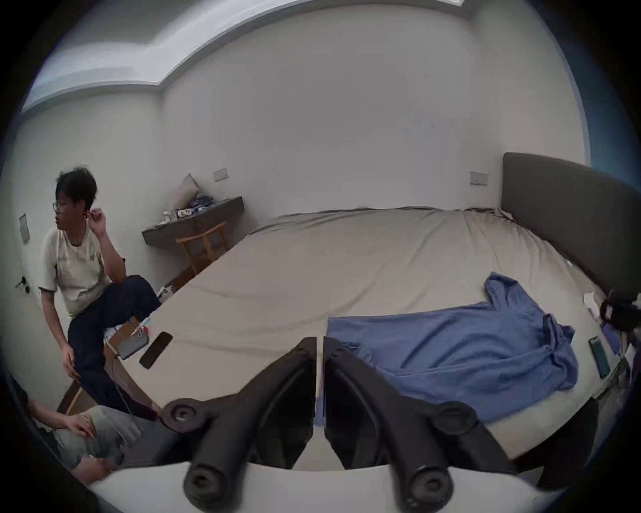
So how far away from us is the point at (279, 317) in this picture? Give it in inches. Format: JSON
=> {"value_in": 20.3}
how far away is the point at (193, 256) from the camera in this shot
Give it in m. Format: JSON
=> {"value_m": 1.426}
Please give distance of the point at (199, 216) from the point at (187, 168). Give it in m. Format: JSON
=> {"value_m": 0.947}
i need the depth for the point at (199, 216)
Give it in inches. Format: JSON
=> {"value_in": 45.3}
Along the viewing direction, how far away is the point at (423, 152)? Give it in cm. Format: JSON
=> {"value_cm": 111.1}
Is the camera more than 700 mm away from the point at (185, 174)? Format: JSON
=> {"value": true}
